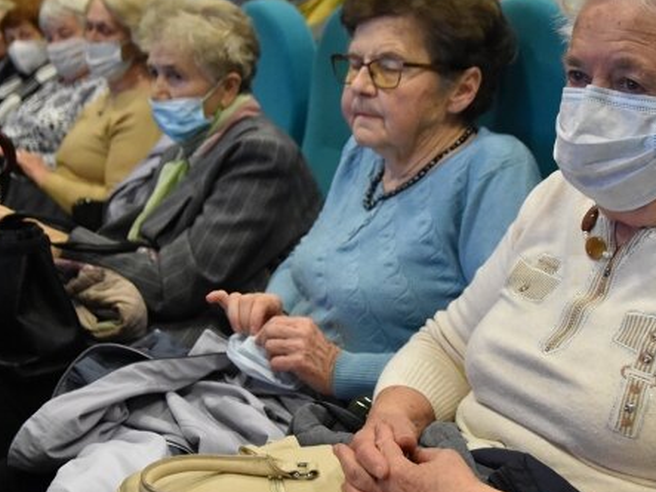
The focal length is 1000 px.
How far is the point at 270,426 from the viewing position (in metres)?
1.60

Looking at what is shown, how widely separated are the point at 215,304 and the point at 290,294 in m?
0.18

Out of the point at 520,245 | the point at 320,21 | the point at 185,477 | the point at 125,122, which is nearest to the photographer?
the point at 185,477

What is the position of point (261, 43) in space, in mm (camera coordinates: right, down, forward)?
(-194, -593, 2945)

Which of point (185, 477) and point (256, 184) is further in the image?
point (256, 184)

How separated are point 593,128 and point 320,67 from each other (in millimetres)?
1428

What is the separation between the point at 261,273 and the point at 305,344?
55 centimetres

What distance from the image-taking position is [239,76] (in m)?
2.48

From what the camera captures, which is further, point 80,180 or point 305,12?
point 305,12

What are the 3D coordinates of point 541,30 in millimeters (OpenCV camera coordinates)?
(391, -395, 1819)

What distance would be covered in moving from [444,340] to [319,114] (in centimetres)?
117

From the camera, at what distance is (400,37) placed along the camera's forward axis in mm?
1843

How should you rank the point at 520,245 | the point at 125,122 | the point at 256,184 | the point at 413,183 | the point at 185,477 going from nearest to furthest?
1. the point at 185,477
2. the point at 520,245
3. the point at 413,183
4. the point at 256,184
5. the point at 125,122

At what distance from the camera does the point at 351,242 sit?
6.18 ft

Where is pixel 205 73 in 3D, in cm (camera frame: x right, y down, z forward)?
(-30, -42, 246)

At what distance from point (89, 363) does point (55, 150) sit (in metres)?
1.93

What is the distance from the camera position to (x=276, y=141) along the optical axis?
2207 millimetres

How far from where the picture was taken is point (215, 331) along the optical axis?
208 cm

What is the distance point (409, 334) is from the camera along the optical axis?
1803mm

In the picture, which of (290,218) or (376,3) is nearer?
(376,3)

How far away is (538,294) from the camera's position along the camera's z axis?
1.36 metres

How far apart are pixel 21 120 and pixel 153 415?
234 centimetres

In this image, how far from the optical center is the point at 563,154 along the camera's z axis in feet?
4.27
